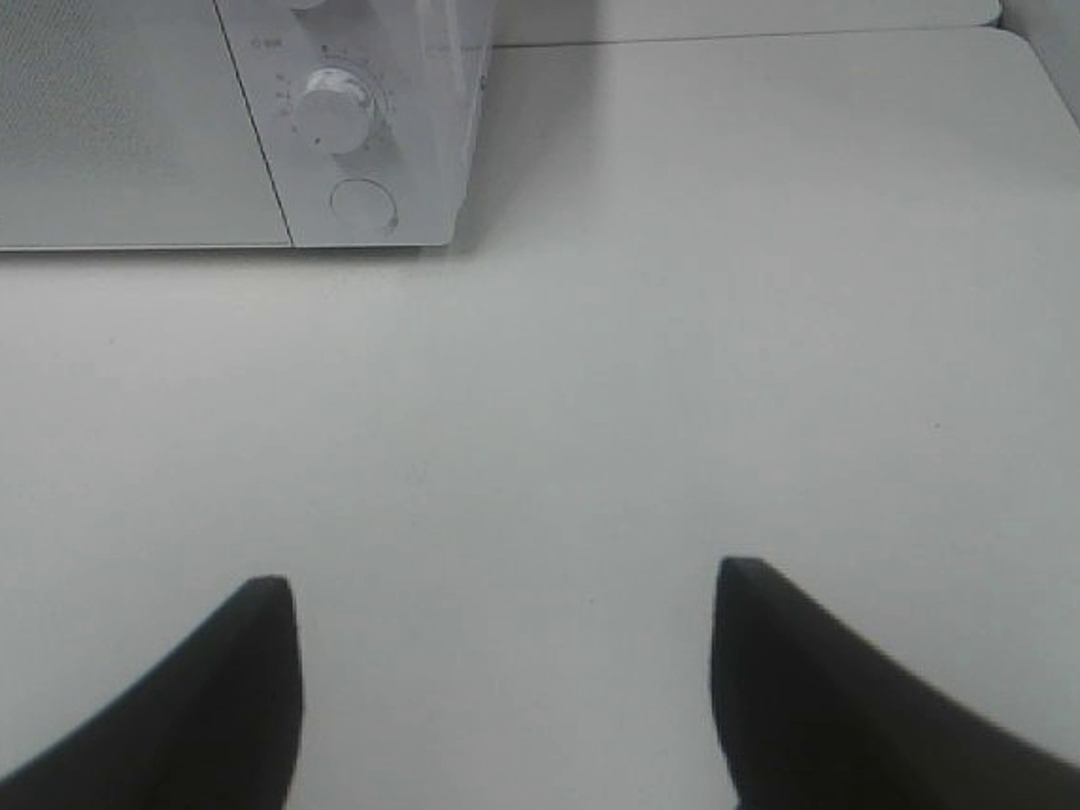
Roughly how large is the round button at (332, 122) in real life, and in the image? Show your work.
True span ≈ 3.8 cm
Opposite edges: (321, 149), (354, 75)
Apparent span = √((354 − 321)² + (149 − 75)²) = 81 px
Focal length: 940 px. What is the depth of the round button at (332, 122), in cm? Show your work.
Depth = focal length × true span ÷ apparent span = 940 × 3.8 ÷ 81 = 44.1 cm
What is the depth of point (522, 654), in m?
0.383
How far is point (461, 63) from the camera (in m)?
0.509
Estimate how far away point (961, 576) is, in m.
0.395
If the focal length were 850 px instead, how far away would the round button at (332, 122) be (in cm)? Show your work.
Depth = focal length × true span ÷ apparent span = 850 × 3.8 ÷ 81 = 39.9 cm
